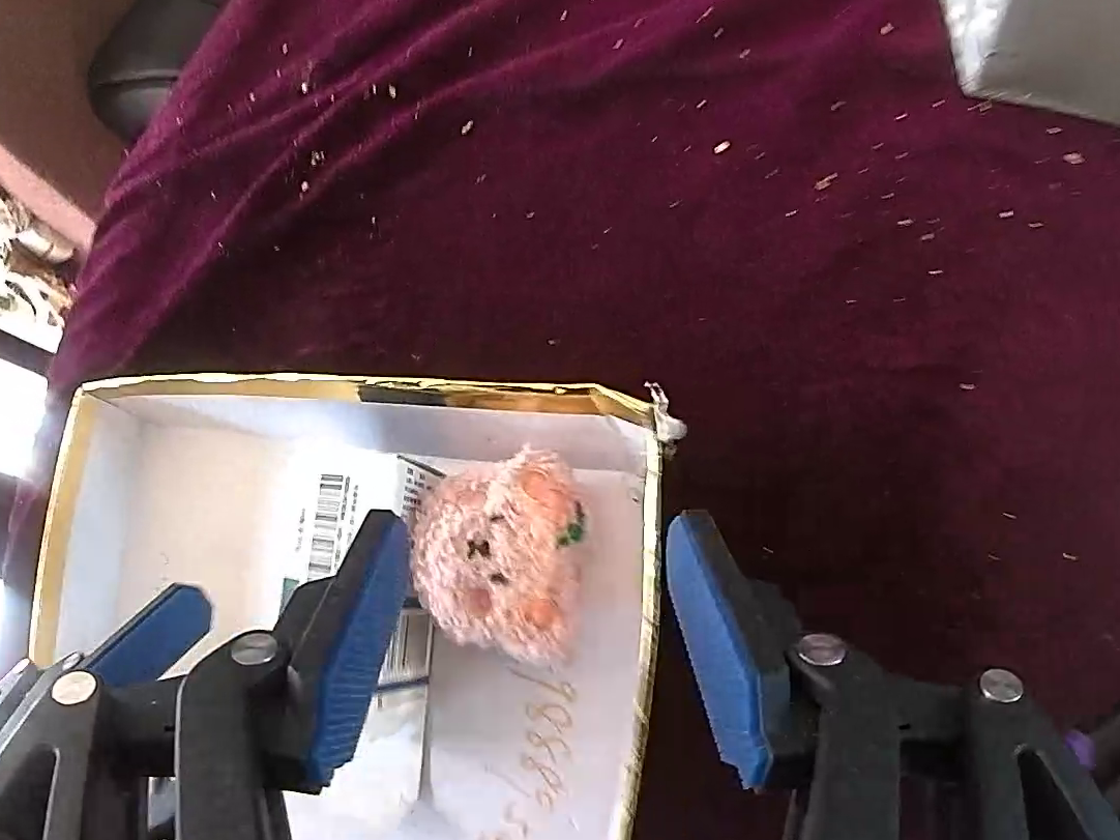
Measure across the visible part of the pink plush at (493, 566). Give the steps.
True size ≈ 5.0 cm
Endpoints: (486, 646), (504, 461)
Apparent size = √((504 - 486)² + (646 - 461)²) = 186 px
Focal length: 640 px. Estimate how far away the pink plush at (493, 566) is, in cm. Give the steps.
Depth = focal length · true size / apparent size = 640 · 5.0 / 186 = 17.2 cm
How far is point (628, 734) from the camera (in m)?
0.16
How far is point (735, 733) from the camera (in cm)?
7.1
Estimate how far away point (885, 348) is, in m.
0.18
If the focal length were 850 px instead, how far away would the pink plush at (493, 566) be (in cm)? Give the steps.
Depth = focal length · true size / apparent size = 850 · 5.0 / 186 = 22.8 cm
